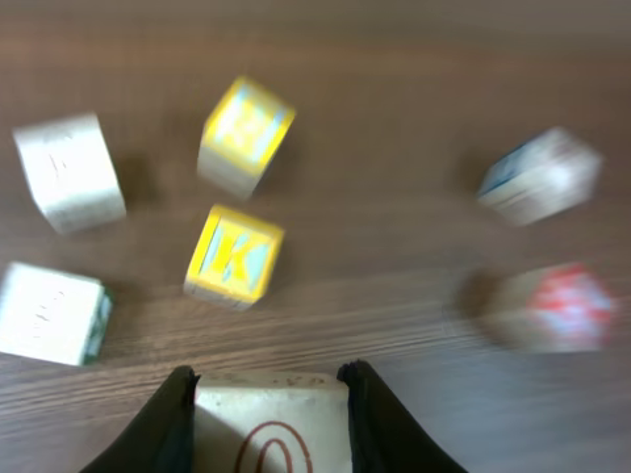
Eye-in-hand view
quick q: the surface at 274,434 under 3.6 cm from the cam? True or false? false
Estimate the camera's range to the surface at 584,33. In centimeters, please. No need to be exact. 30 cm
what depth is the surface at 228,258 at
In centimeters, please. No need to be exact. 17 cm
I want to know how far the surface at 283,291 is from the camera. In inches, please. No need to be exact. 8 in
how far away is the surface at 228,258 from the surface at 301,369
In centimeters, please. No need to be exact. 7 cm
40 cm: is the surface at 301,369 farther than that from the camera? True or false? false
